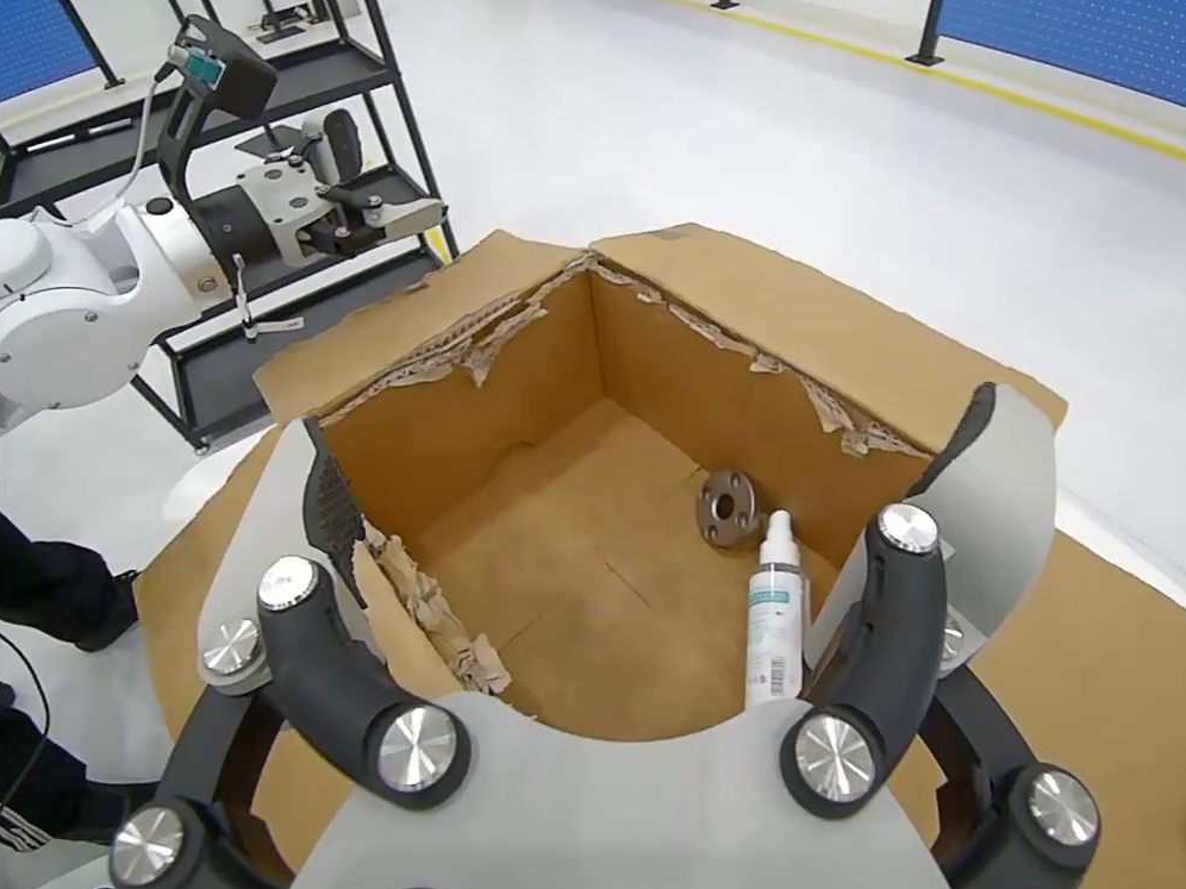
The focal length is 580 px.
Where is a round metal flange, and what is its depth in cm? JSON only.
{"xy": [730, 511], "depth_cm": 42.5}
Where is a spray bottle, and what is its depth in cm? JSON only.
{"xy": [778, 589], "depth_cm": 36.3}
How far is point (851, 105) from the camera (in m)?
2.381
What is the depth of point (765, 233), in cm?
180.2
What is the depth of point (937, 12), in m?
2.556
